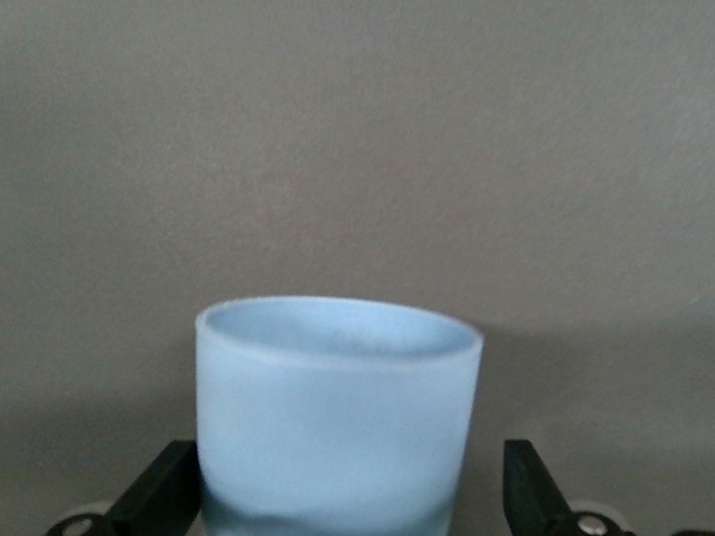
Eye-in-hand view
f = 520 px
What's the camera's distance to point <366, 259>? approximately 0.190 m
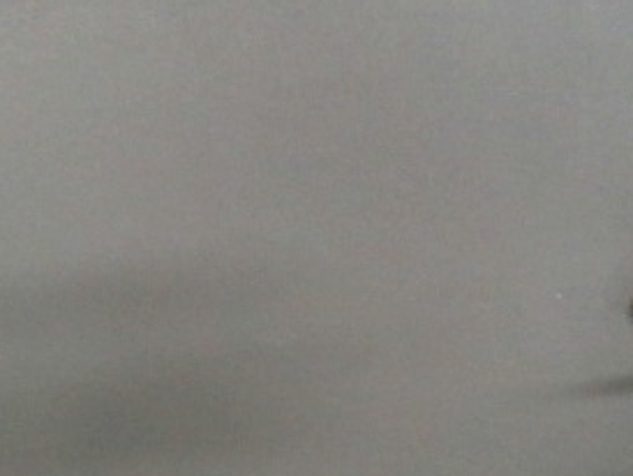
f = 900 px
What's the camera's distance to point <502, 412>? approximately 0.555 m
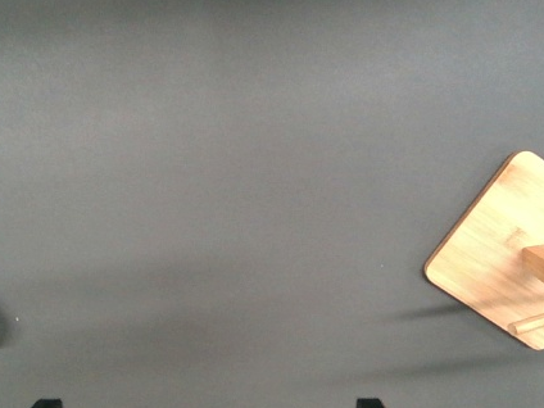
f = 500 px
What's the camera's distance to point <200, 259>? approximately 0.551 m
